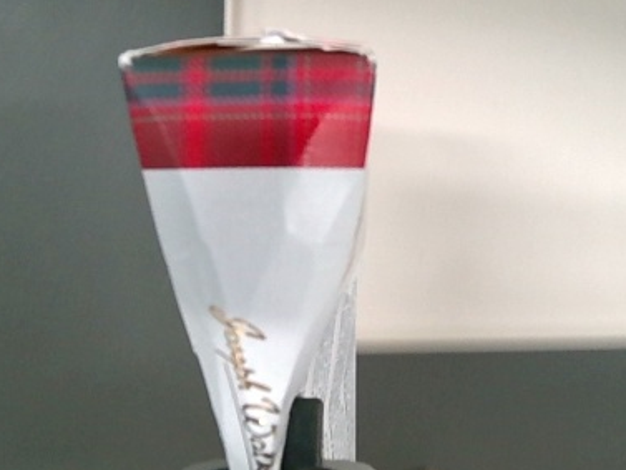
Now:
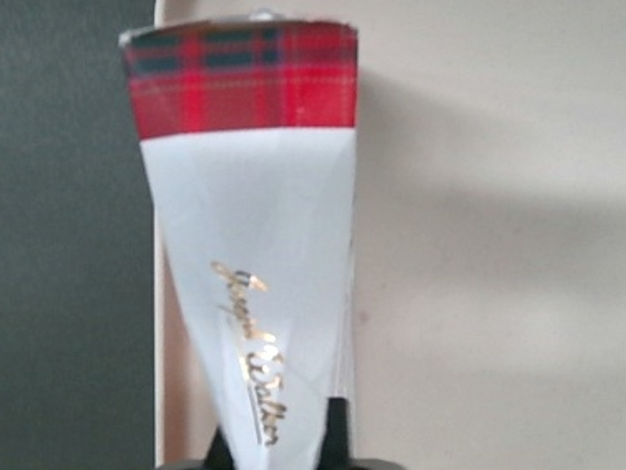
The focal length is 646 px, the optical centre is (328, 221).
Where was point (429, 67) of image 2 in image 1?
[365, 7]
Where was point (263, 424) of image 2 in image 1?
moved
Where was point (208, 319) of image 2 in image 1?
moved
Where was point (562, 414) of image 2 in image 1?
[434, 197]
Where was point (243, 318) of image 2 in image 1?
moved
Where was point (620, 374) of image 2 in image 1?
[464, 175]
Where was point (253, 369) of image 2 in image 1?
moved
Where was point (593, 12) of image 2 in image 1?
out of view
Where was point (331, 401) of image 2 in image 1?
on the gripper
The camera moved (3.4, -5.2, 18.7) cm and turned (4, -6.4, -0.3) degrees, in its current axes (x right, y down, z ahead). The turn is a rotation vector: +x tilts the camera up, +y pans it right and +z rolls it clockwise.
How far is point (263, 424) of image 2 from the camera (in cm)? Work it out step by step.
Same point in image 1: it moved, so can't triangulate
Depth by eye ≈ 11.5 cm
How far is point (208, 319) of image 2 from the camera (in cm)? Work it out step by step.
Same point in image 1: it moved, so can't triangulate
Depth by eye ≈ 11.6 cm
